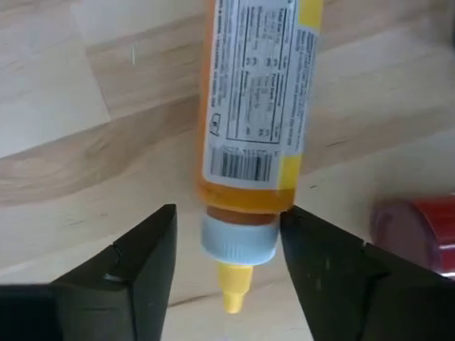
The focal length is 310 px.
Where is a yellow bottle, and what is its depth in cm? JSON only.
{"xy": [262, 30], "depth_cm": 8.1}
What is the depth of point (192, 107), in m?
0.118
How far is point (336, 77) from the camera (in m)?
0.117
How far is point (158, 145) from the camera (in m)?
0.120
